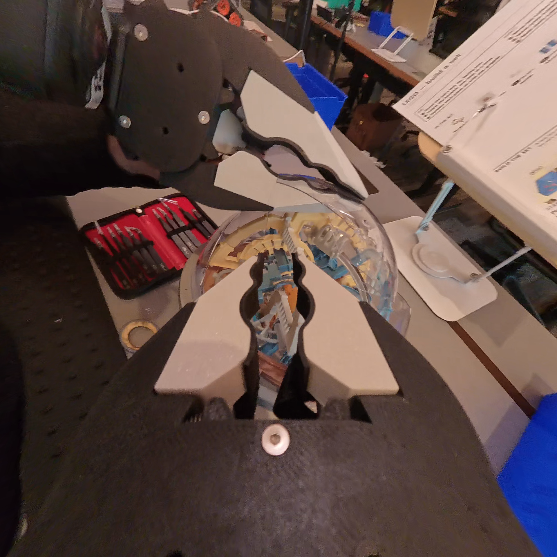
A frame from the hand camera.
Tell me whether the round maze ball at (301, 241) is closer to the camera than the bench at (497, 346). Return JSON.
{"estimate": true}
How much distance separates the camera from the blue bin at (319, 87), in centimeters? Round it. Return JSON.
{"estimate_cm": 66}
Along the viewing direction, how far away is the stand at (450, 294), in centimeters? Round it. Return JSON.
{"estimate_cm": 42}
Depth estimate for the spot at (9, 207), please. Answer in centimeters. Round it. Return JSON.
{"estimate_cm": 35}
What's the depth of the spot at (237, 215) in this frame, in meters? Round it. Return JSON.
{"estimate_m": 0.19}
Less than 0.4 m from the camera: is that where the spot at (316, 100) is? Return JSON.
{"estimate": false}
